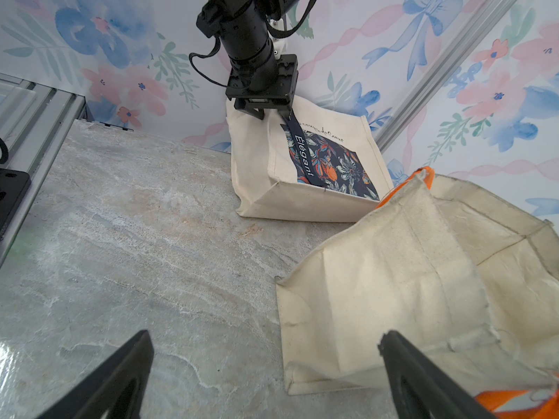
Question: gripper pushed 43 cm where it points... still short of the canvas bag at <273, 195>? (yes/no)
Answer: No.

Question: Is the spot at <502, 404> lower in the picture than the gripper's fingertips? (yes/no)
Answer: Yes.

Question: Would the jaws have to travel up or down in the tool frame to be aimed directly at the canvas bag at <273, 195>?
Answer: Down.

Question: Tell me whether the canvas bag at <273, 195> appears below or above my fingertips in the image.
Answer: Above.

